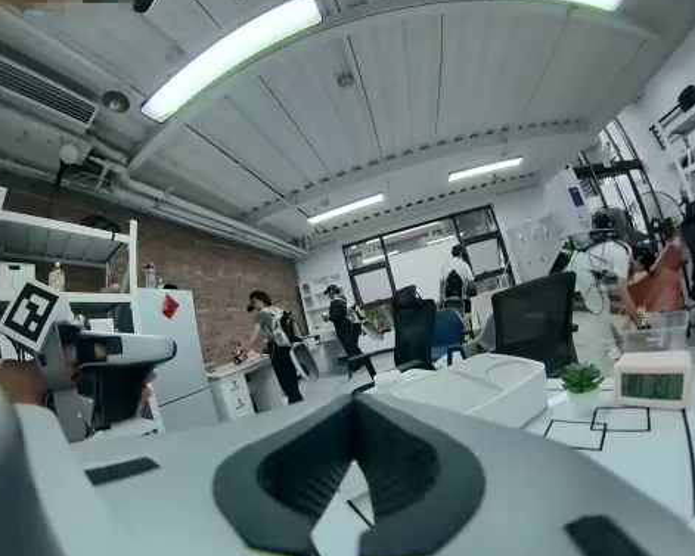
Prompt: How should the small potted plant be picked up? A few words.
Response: Gently, by the pot, keeping it upright.

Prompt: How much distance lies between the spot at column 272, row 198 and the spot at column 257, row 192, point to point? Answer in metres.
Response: 0.28 m.

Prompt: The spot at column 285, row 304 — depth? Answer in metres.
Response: 4.12 m.

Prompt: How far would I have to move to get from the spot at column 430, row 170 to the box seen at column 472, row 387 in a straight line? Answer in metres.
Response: 3.58 m.

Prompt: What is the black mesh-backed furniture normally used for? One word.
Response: Sitting

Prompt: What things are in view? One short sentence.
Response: There are people wearing backpacks, office chairs, desks, shelves, a small plant, a digital clock and ceiling lights.

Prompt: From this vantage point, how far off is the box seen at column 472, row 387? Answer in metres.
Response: 0.34 m.

